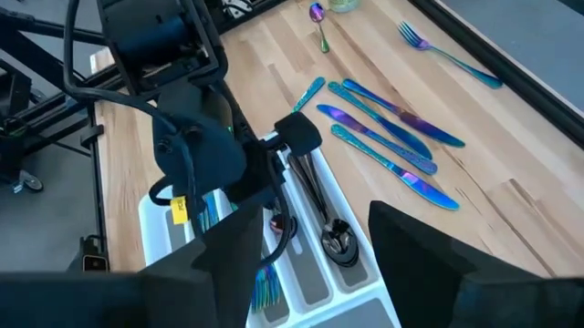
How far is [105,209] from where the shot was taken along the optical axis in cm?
55.7

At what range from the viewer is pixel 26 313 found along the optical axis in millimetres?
35

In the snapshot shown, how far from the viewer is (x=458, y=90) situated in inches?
19.04

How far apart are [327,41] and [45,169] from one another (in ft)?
6.112

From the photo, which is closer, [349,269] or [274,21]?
[349,269]

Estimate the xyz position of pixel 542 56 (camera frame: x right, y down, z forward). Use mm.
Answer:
(1089, -460, 1269)

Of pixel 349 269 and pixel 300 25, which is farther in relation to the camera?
pixel 300 25

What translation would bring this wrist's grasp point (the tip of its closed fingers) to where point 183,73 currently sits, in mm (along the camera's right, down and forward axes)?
(-96, -90, 129)

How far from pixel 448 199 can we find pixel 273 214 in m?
0.255

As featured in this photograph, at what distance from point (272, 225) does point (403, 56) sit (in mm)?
383

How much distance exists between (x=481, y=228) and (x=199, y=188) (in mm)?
367

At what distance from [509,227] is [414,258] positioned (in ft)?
1.322

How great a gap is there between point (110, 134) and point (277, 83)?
1.255 feet

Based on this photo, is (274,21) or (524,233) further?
(274,21)

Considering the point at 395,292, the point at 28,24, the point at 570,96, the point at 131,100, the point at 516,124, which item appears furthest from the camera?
the point at 570,96

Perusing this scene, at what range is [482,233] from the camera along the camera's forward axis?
387 mm

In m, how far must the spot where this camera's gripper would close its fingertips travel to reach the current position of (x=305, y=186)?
0.360

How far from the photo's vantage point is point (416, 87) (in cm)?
50.7

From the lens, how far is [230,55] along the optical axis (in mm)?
660

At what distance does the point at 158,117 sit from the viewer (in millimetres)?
198

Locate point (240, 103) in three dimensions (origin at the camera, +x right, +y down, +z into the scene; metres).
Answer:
(-0.100, -0.118, 0.590)

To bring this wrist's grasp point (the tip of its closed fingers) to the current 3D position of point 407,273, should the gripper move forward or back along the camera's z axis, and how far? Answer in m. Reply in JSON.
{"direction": "back", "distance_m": 0.030}

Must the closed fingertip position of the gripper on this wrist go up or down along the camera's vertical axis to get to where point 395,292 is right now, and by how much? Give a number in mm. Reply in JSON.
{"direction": "down", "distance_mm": 19}

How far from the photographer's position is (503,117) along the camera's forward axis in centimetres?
44.7

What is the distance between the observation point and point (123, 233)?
52.3 centimetres

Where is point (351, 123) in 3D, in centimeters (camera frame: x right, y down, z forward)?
(10.4, -6.7, 50.6)

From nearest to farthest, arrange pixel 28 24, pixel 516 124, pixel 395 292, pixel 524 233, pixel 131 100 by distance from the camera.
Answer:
1. pixel 395 292
2. pixel 131 100
3. pixel 524 233
4. pixel 516 124
5. pixel 28 24
